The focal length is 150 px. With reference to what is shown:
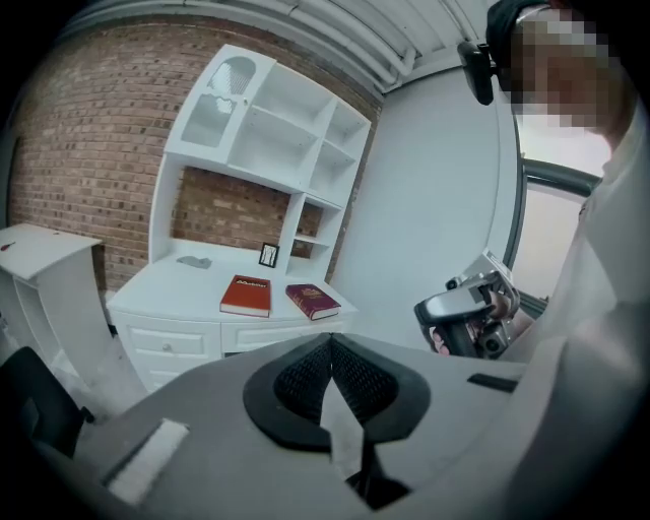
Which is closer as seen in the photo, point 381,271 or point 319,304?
point 319,304

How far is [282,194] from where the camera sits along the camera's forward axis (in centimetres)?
100.3

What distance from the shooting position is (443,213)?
711 mm

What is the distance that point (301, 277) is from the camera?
0.974m

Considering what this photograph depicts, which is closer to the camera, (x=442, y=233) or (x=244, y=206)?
(x=442, y=233)

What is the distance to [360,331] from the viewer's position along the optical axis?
1106mm

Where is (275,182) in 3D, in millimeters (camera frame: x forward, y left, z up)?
(729, 269, 402)

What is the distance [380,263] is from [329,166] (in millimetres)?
808

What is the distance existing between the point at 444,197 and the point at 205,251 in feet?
4.688

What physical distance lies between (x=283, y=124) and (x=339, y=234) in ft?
3.169

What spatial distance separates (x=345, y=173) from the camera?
3.148 feet

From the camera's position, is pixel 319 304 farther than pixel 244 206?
No

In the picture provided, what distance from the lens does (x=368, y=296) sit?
1.099 m

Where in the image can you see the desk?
[164,302]

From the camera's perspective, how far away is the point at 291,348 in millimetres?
83

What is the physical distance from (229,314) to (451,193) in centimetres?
116.6

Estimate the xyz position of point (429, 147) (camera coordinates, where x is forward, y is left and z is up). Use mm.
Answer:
(765, -666, 733)

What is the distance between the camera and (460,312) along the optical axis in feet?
0.383
